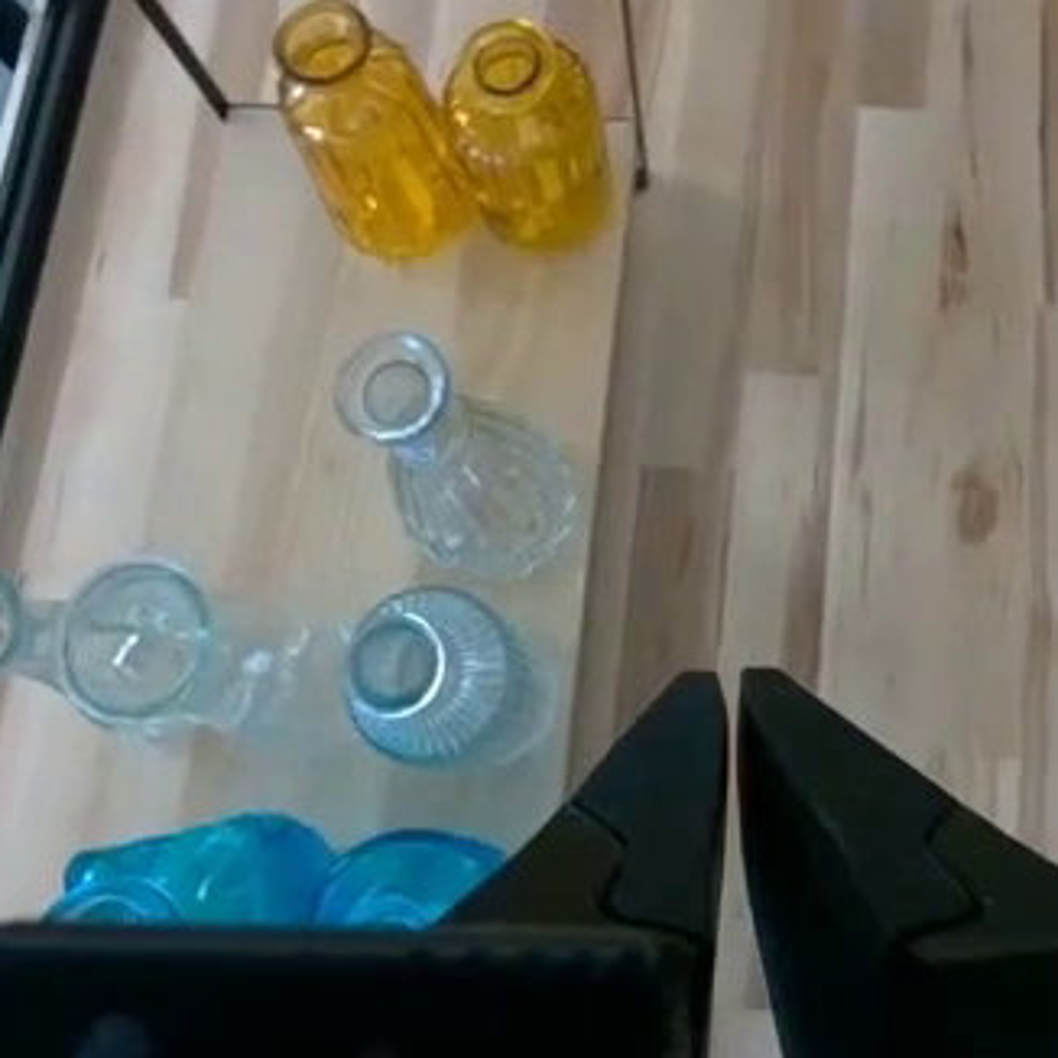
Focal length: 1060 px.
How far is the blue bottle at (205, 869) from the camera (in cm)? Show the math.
Actual size ≈ 7.9 cm
Edges: (66, 869), (329, 869)
Apparent size = 329 - 66 = 263 px
Depth = focal length · actual size / apparent size = 1060 · 7.9 / 263 = 31.8 cm
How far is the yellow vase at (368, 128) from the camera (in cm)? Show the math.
Actual size ≈ 5.2 cm
Edges: (306, 160), (428, 99)
Apparent size = √((428 - 306)² + (160 - 99)²) = 136 px
Depth = focal length · actual size / apparent size = 1060 · 5.2 / 136 = 40.5 cm
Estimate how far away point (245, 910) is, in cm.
31.8
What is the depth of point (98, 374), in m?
0.517
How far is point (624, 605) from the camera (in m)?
0.475
